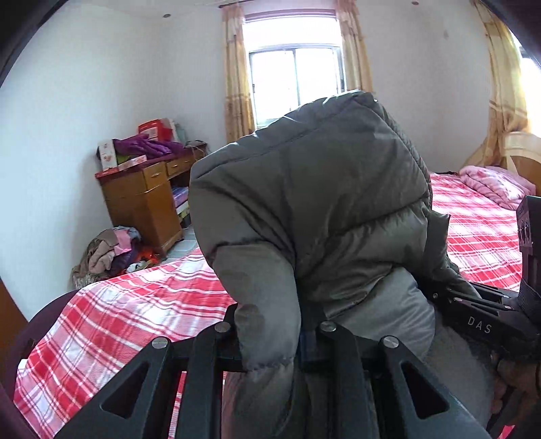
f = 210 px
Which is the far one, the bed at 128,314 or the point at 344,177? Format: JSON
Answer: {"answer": "bed at 128,314"}
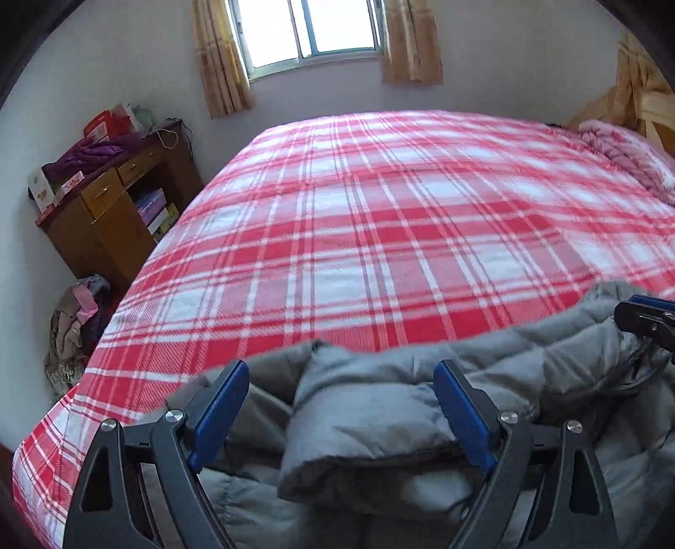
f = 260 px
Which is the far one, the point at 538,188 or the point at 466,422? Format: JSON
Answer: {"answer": "point at 538,188"}
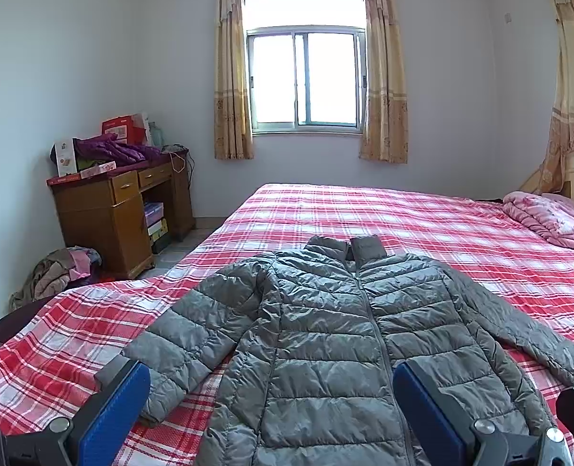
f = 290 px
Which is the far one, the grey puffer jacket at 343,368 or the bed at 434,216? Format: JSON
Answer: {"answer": "bed"}
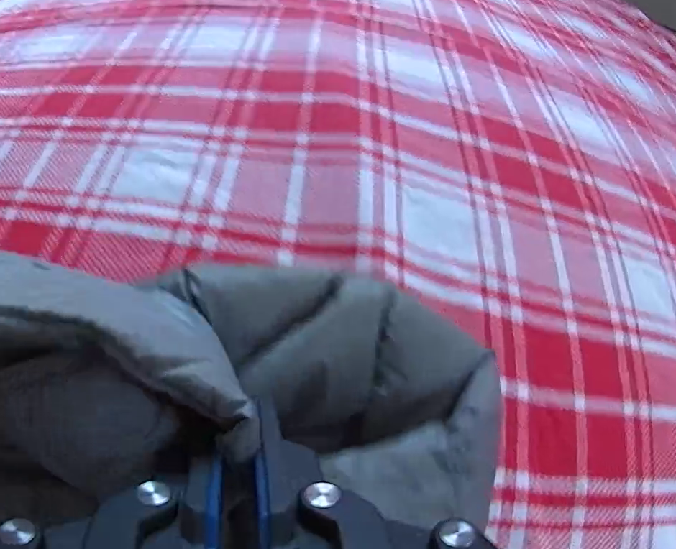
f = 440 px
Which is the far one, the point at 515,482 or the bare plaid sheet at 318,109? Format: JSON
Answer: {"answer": "bare plaid sheet at 318,109"}
